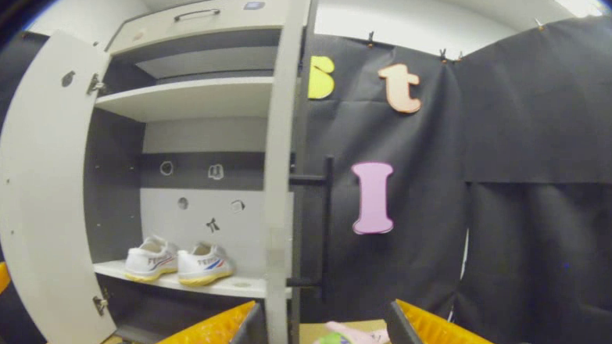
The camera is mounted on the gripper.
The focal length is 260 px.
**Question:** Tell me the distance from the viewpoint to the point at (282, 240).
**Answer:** 15.7 centimeters

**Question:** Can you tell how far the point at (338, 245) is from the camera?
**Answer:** 92.4 centimeters

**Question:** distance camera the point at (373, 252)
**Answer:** 91.9 centimeters

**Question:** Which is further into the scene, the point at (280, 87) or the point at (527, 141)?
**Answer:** The point at (527, 141)

